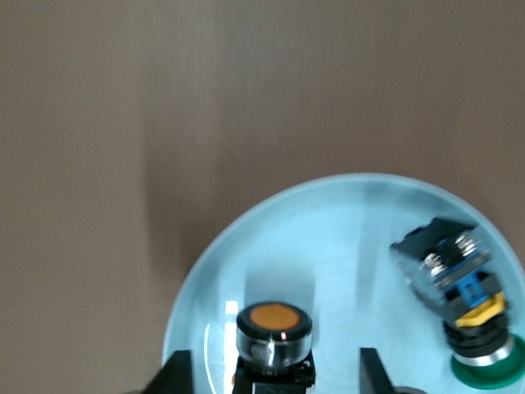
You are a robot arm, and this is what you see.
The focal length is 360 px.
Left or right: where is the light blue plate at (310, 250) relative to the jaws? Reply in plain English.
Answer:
I'd say right.
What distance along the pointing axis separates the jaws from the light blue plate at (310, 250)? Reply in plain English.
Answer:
1.8cm ahead.
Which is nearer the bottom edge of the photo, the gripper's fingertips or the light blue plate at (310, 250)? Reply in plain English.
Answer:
The gripper's fingertips are closer to the bottom edge than the light blue plate at (310, 250).
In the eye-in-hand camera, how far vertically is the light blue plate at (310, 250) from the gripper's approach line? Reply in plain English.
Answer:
It's 4.9cm up.
